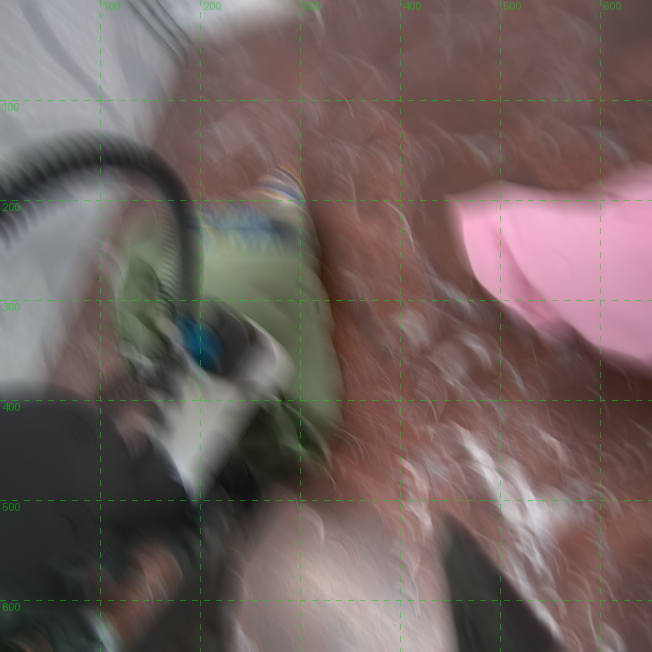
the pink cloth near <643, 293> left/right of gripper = right
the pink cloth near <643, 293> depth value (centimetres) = 19.3
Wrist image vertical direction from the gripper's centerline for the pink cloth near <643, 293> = up
